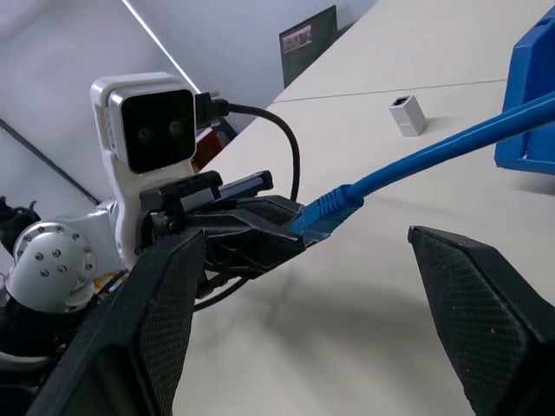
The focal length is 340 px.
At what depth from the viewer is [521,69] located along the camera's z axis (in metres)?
0.19

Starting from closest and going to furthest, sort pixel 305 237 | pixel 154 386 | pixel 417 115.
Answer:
pixel 154 386, pixel 305 237, pixel 417 115

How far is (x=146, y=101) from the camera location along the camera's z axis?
0.526ft

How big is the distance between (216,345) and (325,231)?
0.21m

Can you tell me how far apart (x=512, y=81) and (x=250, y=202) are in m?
0.17

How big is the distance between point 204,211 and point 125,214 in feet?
0.14

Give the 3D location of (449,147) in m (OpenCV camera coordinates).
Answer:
(0.042, -0.015, 0.080)

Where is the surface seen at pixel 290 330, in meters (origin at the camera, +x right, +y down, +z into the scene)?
(0.012, 0.089, 0.249)

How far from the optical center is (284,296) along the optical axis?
27.7 centimetres

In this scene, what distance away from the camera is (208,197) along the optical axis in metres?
0.18

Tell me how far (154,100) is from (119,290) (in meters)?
0.12

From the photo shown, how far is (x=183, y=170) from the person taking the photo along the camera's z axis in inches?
7.53

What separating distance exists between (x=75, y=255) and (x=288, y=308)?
6.44 inches

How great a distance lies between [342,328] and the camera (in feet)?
0.72

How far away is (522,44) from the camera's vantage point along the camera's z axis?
187mm

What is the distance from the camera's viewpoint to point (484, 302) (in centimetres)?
6.7

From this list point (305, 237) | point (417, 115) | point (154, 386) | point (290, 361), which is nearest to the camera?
point (154, 386)

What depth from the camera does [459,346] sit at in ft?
0.25

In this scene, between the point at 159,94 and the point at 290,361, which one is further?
the point at 290,361

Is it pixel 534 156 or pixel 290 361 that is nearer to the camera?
pixel 534 156

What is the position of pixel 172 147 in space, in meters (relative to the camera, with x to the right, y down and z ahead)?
(-0.054, -0.032, 0.180)

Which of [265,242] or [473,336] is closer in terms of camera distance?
[473,336]

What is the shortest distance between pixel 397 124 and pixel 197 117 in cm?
20.8
